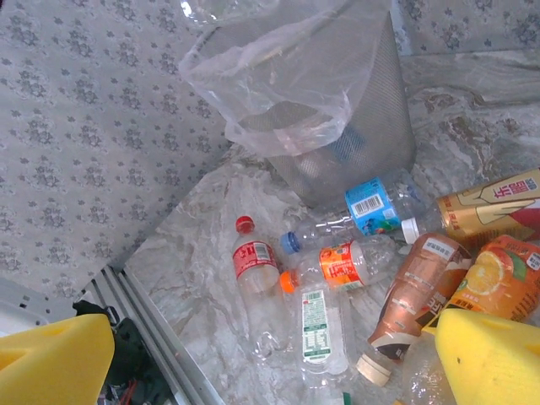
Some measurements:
Which direction and how far sideways to align the fingertips with the yellow-orange cap seen at <285, 280>?
=> 2.0cm right
The yellow-orange cap seen at <285, 280>: how far in front of the fingers, along the direction the hand points?
=> 28.8cm
